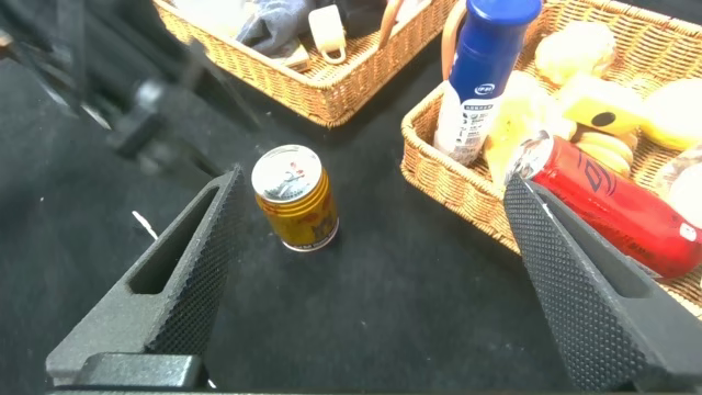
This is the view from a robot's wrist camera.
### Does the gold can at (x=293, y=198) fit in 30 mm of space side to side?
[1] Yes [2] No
[2] No

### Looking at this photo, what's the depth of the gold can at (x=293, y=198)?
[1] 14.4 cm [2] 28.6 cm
[2] 28.6 cm

